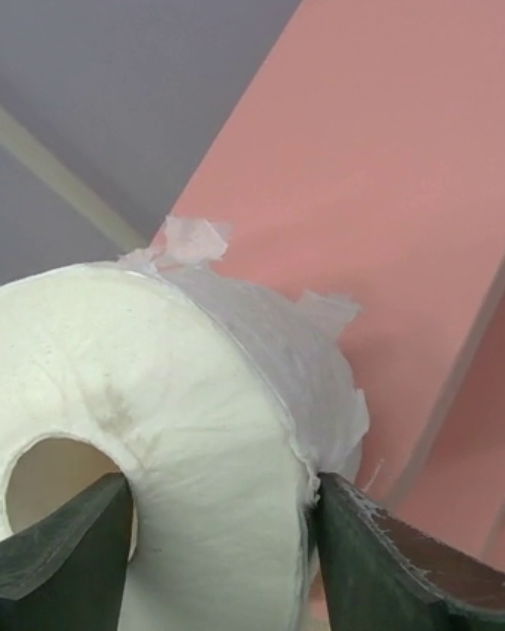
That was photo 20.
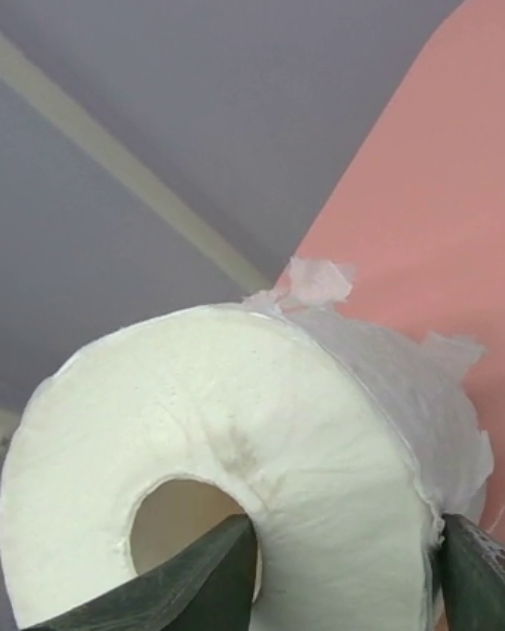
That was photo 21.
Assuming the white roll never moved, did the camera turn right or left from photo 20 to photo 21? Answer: left
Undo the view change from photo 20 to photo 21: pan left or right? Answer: right
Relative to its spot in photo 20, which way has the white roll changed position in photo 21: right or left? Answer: right
